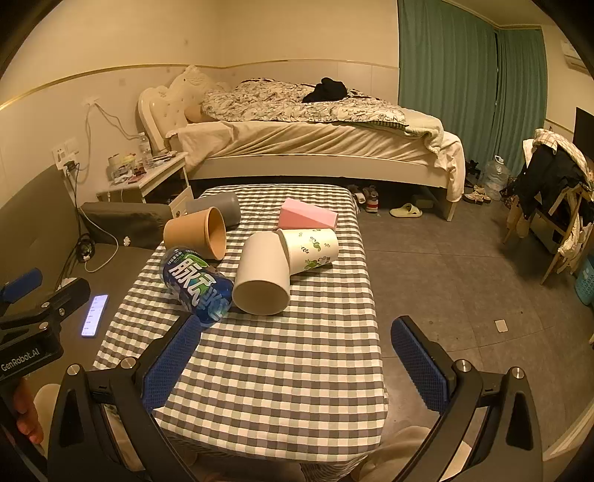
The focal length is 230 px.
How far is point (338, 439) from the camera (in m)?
0.166
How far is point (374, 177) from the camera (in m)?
1.278
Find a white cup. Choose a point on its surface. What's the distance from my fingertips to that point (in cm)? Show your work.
Where the fingertips would meet: pixel (298, 312), depth ≈ 12.9 cm
White cup: pixel (308, 248), depth ≈ 31.5 cm
Forward = object depth − fingertip depth = 31.5 − 12.9 = 18.6 cm
Right of the fingertips ≈ 1.5 cm
Down from the fingertips ≈ -3.7 cm
Straight-line distance = √(forward² + right² + down²) = √(18.6² + 1.5² + (-3.7)²) = 19.0 cm
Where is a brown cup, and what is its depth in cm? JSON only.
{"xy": [201, 231], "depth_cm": 32.4}
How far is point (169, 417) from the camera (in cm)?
17.4
